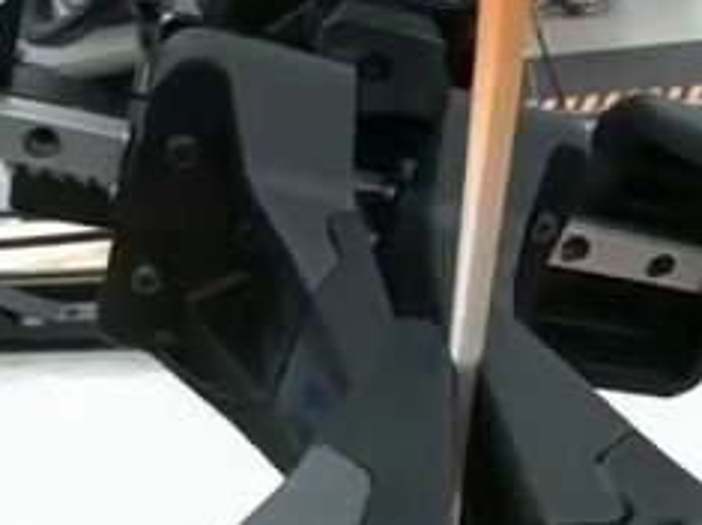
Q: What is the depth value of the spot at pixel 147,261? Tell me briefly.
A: Approximately 165 mm.
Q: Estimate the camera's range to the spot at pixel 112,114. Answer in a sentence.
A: It's about 167 mm away.
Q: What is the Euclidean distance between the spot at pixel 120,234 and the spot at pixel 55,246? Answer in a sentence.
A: I'd say 566 mm.
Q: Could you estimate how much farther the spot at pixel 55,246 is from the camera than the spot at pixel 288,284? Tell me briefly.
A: 561 mm behind.
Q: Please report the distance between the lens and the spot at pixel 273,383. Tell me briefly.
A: Approximately 147 mm.
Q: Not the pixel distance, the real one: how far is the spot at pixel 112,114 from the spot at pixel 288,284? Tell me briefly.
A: About 51 mm.
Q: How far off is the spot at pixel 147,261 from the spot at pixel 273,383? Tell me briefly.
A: Looks like 34 mm.
